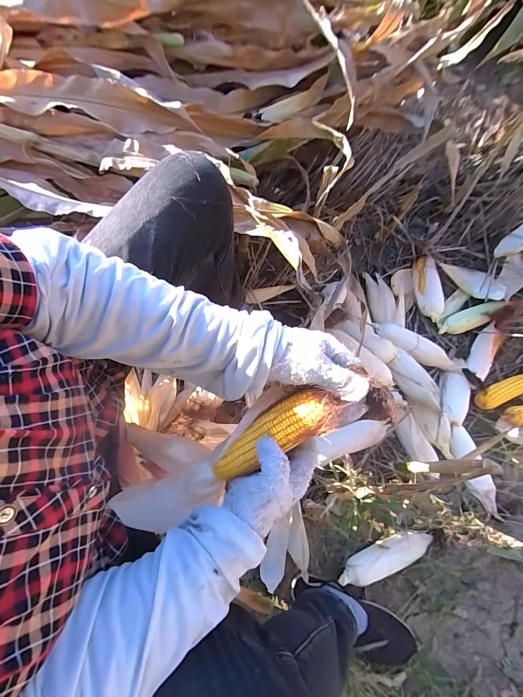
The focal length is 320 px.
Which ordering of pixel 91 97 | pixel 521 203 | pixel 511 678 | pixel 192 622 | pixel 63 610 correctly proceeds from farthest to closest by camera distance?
pixel 521 203
pixel 511 678
pixel 91 97
pixel 192 622
pixel 63 610

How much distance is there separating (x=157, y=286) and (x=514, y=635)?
0.951m

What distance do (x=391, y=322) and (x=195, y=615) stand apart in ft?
2.724

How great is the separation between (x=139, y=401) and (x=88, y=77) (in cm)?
62.3

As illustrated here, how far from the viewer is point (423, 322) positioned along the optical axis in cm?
98.5

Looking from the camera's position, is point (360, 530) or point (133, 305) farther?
point (360, 530)

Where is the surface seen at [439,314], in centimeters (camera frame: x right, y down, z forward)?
(45.5, -8.0, 95.3)

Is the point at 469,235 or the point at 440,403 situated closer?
the point at 440,403

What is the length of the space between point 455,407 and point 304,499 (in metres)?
0.454

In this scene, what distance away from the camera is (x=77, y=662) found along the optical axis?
22.3 cm

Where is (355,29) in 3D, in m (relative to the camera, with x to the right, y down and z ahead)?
(0.218, -0.798, 0.926)

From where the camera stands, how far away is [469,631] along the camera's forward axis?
694 mm

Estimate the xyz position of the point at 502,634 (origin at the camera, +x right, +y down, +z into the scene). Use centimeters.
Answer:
(47.2, 58.4, 68.7)

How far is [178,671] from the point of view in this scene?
0.274 metres

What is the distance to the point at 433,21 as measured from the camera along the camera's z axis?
866 millimetres

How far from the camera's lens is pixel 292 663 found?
0.334 metres

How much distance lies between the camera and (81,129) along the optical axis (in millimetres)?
607

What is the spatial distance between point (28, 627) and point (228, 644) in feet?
0.675

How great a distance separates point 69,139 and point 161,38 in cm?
27.6

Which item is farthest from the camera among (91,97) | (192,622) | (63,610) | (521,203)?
(521,203)

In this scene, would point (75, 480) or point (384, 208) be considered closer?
point (75, 480)

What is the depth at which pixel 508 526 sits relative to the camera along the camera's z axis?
0.792 m

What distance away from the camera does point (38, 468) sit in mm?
214
